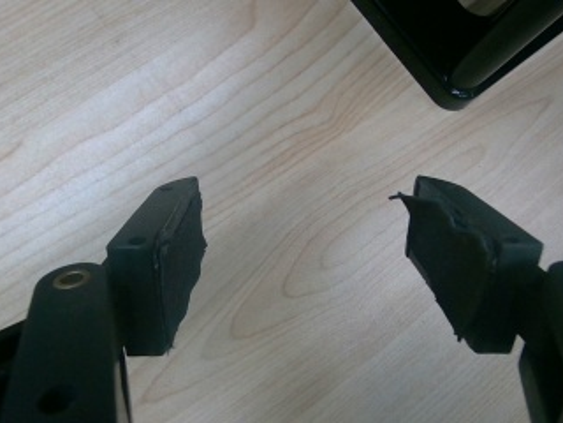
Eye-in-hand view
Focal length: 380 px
Input: Give an estimate of the distance between the spot at pixel (x=409, y=147) and the spot at pixel (x=199, y=318). Use inches. Roughly is fine. Reply in plain English.
Output: My estimate is 5 in.
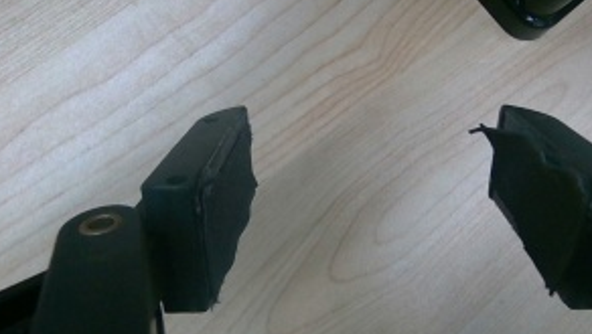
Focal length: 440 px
Input: Give an estimate of the distance between the spot at pixel (x=240, y=81) and the spot at pixel (x=518, y=47). Use inches. Roughly is fine. Reply in plain English.
Output: My estimate is 5 in.
